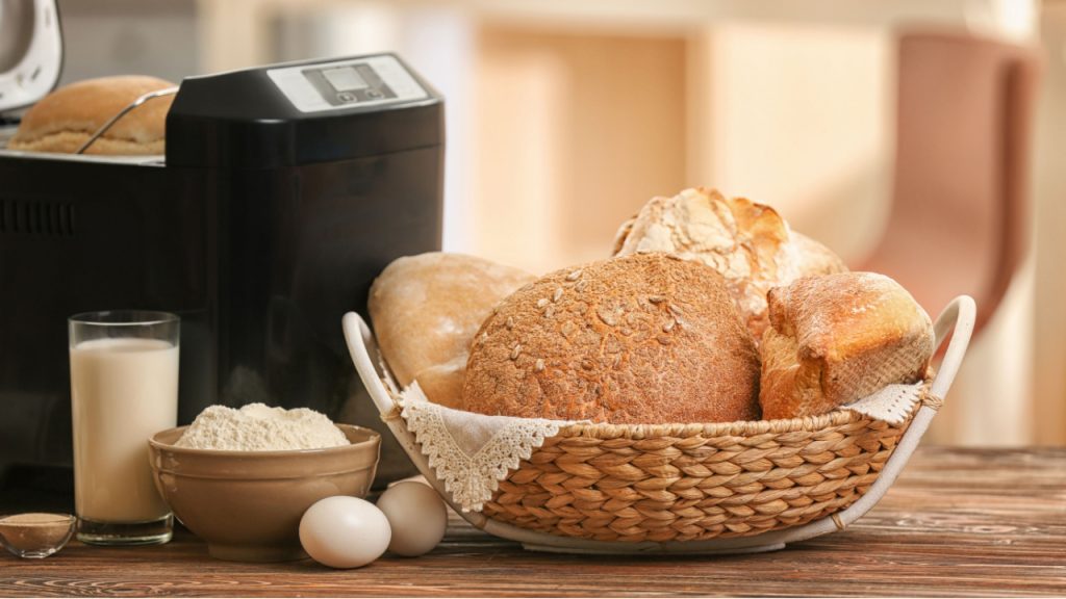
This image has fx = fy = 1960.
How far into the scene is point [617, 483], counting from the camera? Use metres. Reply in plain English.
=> From where the picture was taken, point [617, 483] is about 1.22 m away.
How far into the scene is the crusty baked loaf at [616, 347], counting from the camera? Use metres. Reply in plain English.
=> From where the picture was taken, the crusty baked loaf at [616, 347] is about 1.25 m away.
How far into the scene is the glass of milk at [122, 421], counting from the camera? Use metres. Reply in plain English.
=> From where the picture was taken, the glass of milk at [122, 421] is about 1.31 m away.
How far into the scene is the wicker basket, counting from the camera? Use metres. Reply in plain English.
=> From where the picture was taken, the wicker basket is about 1.21 m away.
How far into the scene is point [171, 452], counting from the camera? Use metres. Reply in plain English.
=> From where the picture was taken, point [171, 452] is about 1.24 m away.
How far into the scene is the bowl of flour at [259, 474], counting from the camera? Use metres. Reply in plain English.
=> From where the picture was taken, the bowl of flour at [259, 474] is about 1.23 m away.
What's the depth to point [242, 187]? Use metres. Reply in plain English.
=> In camera coordinates, point [242, 187] has a depth of 1.33 m.
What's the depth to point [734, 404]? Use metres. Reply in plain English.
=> The scene depth at point [734, 404] is 1.26 m.
